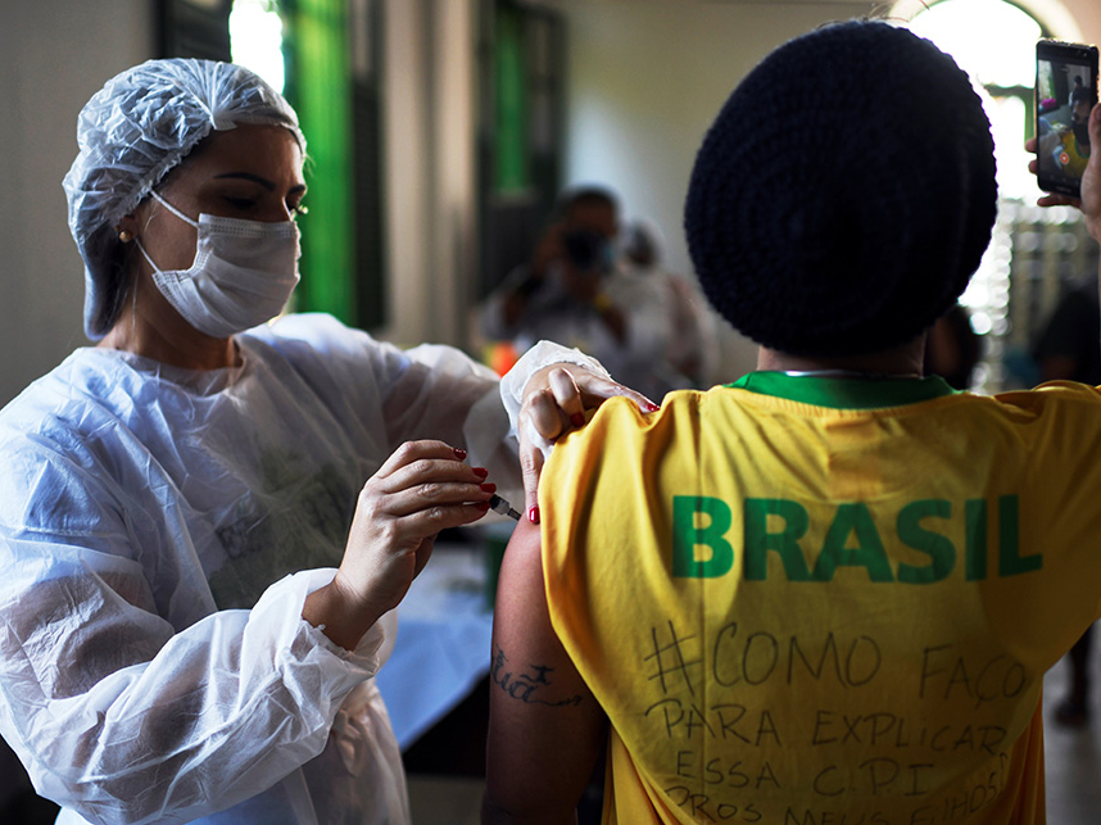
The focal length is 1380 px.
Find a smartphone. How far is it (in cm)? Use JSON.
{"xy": [1064, 113], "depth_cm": 138.9}
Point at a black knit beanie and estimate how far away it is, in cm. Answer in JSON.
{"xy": [842, 193], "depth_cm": 106.1}
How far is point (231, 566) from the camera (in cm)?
148.3
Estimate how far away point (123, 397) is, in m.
1.465
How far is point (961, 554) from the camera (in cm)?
110.9
